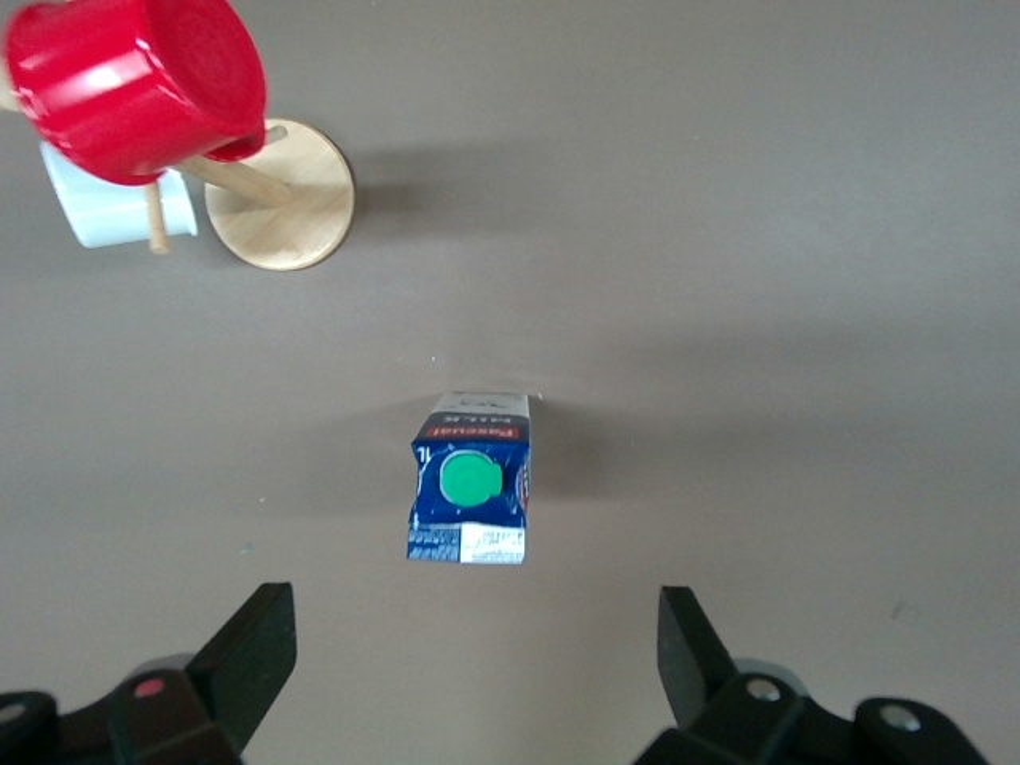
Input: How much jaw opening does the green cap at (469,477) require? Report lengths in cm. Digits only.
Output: 3.6
